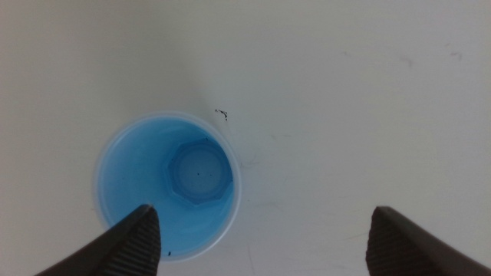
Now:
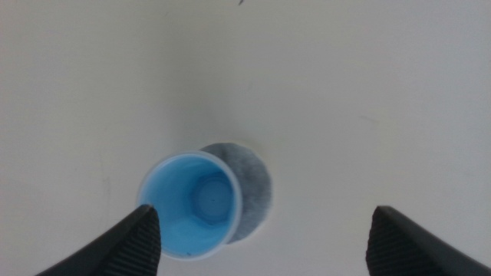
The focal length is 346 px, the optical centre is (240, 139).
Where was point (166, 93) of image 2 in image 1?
out of view
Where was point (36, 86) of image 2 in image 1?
out of view
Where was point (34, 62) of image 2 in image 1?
out of view
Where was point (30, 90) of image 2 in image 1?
out of view
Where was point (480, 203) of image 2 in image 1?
out of view
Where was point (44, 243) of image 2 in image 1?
out of view
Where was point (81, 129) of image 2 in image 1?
out of view
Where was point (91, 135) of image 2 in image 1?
out of view
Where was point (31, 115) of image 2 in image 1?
out of view
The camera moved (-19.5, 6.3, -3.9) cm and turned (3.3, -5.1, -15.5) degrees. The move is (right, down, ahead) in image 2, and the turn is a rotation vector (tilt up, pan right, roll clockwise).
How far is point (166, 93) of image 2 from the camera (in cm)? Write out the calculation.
In image 1: out of view, so can't triangulate
Depth by eye ~ 32.2 cm
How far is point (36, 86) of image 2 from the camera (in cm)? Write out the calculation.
In image 1: out of view, so can't triangulate
Depth by eye ~ 34.5 cm
